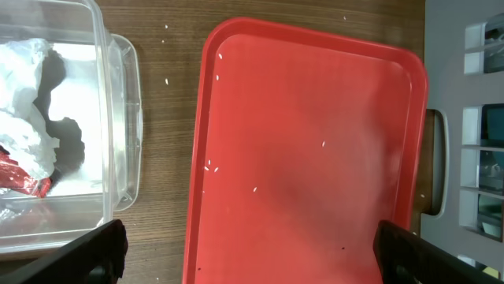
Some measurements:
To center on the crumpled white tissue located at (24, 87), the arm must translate left.
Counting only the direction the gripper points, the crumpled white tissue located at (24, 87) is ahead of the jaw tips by 15.8 centimeters.
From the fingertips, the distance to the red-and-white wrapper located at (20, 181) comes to 27.4 centimeters.
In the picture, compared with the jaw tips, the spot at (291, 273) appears lower.
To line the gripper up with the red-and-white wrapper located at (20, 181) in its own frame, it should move 22.8 centimeters left and 7.1 centimeters down.
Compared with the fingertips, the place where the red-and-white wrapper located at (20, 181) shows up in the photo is higher.
